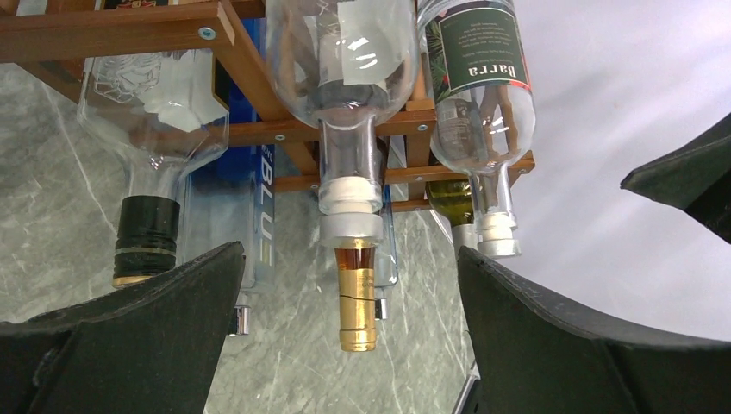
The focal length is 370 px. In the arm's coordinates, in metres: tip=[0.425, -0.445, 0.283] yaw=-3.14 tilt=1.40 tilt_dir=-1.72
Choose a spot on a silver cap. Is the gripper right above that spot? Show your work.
Silver cap: pixel (351, 230)
Going straight down, the gripper lands at: (165, 325)
Gap right in the picture ≈ 0.015 m
Gap up in the picture ≈ 0.021 m
Picture right, in the arm's axes = (cos(yaw), sin(yaw)) = (cos(-3.14), sin(-3.14)) = (-1.000, -0.002)
Picture up, in the arm's axes = (-sin(yaw), cos(yaw)) = (0.002, -1.000)
Move = gap right × picture right + gap up × picture up = 0.015 × (-1.000, -0.002) + 0.021 × (0.002, -1.000) = (-0.015, -0.021) m
Goal = tip + move = (0.425, -0.445) + (-0.015, -0.021) = (0.410, -0.466) m
Distance to move = √((-0.015)² + (-0.021)²) = 0.026 m
Lined up (within 0.02 m)? 0.026 ≥ 0.02, so no
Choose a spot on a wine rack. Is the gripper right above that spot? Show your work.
Wine rack: pixel (49, 40)
Going straight down, the gripper lands at: (165, 325)
Gap right in the picture ≈ -0.123 m
Gap up in the picture ≈ 0.095 m
Picture right, in the arm's axes = (cos(yaw), sin(yaw)) = (cos(-3.14), sin(-3.14)) = (-1.000, -0.002)
Picture up, in the arm's axes = (-sin(yaw), cos(yaw)) = (0.002, -1.000)
Move = gap right × picture right + gap up × picture up = -0.123 × (-1.000, -0.002) + 0.095 × (0.002, -1.000) = (0.123, -0.095) m
Goal = tip + move = (0.425, -0.445) + (0.123, -0.095) = (0.548, -0.540) m
Distance to move = √(0.123² + (-0.095)²) = 0.155 m
Lined up (within 0.02 m)? 0.155 ≥ 0.02, so no
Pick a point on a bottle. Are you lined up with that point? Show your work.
Bottle: pixel (478, 81)
Going straight down, the gripper lands at: (165, 325)
Gap right in the picture ≈ 0.119 m
Gap up in the picture ≈ 0.170 m
Picture right, in the arm's axes = (cos(yaw), sin(yaw)) = (cos(-3.14), sin(-3.14)) = (-1.000, -0.002)
Picture up, in the arm's axes = (-sin(yaw), cos(yaw)) = (0.002, -1.000)
Move = gap right × picture right + gap up × picture up = 0.119 × (-1.000, -0.002) + 0.170 × (0.002, -1.000) = (-0.119, -0.170) m
Goal = tip + move = (0.425, -0.445) + (-0.119, -0.170) = (0.306, -0.615) m
Distance to move = √((-0.119)² + (-0.170)²) = 0.208 m
Lined up (within 0.02 m)? 0.208 ≥ 0.02, so no
